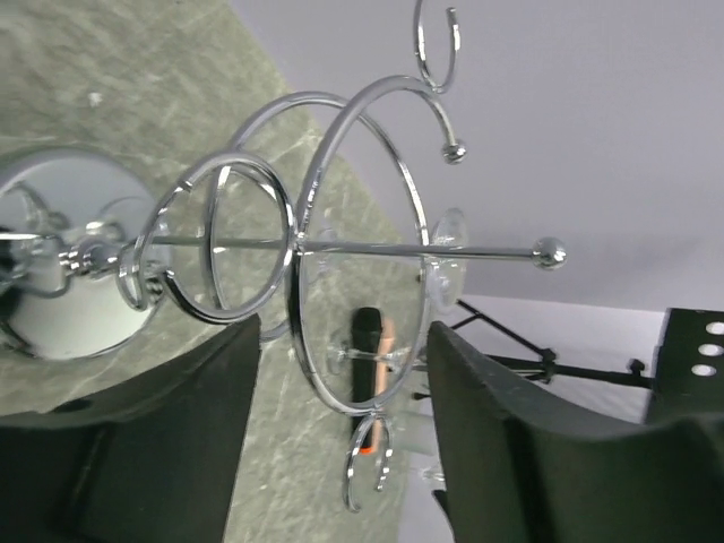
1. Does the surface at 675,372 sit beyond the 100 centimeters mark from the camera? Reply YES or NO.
NO.
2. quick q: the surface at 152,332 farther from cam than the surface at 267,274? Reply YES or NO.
NO.
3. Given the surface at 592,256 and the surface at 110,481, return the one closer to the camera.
The surface at 110,481.
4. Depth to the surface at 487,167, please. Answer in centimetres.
~62 centimeters.
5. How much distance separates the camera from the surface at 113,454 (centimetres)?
~6 centimeters.
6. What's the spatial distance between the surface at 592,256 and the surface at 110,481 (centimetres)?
~90 centimeters.
